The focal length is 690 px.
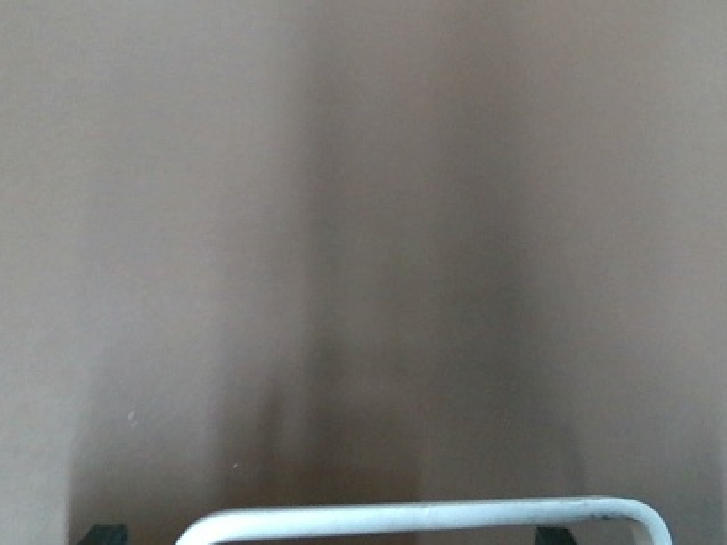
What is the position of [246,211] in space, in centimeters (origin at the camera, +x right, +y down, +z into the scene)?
(-6.2, -3.3, 37.2)

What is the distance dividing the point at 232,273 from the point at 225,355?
43mm

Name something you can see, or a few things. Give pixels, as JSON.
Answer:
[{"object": "handle", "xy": [417, 524]}]

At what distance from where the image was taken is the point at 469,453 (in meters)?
0.374

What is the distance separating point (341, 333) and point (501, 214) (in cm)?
11.7

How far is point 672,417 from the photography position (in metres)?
0.400

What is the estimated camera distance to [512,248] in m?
0.397

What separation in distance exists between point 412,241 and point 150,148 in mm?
149

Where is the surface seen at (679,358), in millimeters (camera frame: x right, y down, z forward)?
(189, 52, 406)

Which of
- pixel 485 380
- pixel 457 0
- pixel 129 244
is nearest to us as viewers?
pixel 129 244

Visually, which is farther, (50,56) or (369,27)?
(369,27)

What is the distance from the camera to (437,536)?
1.193 feet

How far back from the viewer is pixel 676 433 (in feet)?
1.308

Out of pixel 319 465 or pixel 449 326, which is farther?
pixel 449 326

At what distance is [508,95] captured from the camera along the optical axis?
412 mm

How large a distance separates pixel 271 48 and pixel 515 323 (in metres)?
0.207

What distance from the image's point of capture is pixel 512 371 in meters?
0.386

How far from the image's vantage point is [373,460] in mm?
364
